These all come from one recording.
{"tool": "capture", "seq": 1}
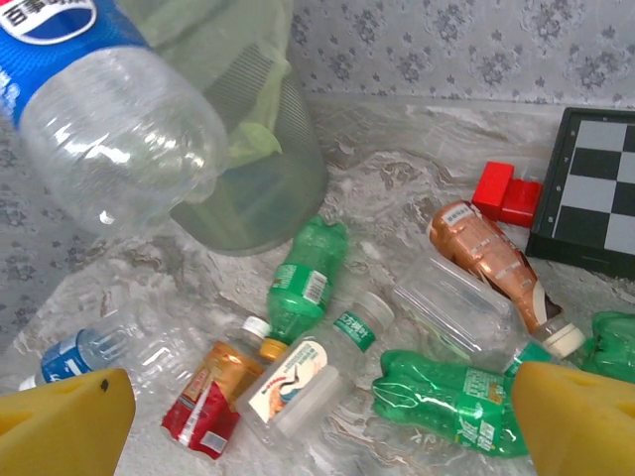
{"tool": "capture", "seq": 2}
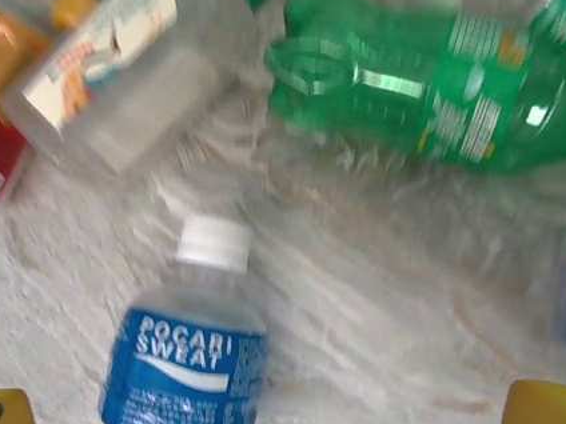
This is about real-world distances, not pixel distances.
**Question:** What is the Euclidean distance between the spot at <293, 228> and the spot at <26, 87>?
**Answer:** Straight-line distance, the spot at <293, 228> to the spot at <26, 87>: 13.6 centimetres.

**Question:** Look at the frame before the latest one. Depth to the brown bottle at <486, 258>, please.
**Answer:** Looking through the camera, the brown bottle at <486, 258> is about 34.9 centimetres away.

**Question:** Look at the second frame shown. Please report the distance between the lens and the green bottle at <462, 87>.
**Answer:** The green bottle at <462, 87> has a depth from the camera of 19.2 centimetres.

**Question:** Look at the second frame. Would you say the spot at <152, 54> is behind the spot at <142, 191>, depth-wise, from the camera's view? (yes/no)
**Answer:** no

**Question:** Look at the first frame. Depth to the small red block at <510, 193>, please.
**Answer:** The distance between the lens and the small red block at <510, 193> is 41.8 centimetres.

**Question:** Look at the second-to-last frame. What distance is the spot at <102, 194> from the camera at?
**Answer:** The camera is separated from the spot at <102, 194> by 12.8 centimetres.

